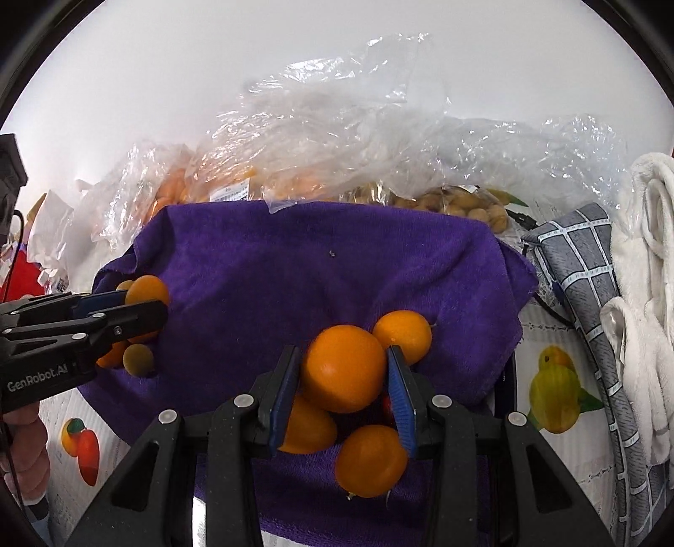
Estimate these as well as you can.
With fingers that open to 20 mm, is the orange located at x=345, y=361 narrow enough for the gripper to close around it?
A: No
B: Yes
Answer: A: No
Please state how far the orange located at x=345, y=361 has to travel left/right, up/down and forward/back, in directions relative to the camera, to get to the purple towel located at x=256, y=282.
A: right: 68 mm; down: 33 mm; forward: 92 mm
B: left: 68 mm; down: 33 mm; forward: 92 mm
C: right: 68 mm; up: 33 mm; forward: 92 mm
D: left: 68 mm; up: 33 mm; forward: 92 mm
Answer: D: left: 68 mm; up: 33 mm; forward: 92 mm
